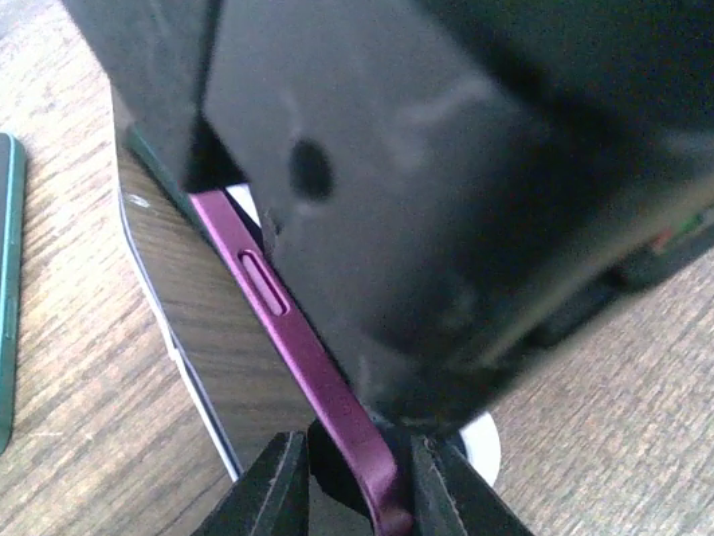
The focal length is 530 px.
Prompt: Let me know the depth of point [650, 468].
Response: Point [650, 468] sits about 0.13 m away.

Prompt: Which of point [266, 474] and point [75, 140] is at the greater distance from the camera?
Response: Point [75, 140] is the more distant one.

Prompt: Along the viewing direction, how far away is point [81, 321]?
Response: Roughly 0.19 m from the viewpoint.

Prompt: So how far away from us is point [682, 374] in this picture?
Response: The depth is 0.14 m.

Prompt: I want to know how far point [348, 461] is from the camera.
Response: It's about 0.08 m away.

Prompt: Give the depth of point [16, 24] relative to the camera.
Response: Estimated at 0.29 m.

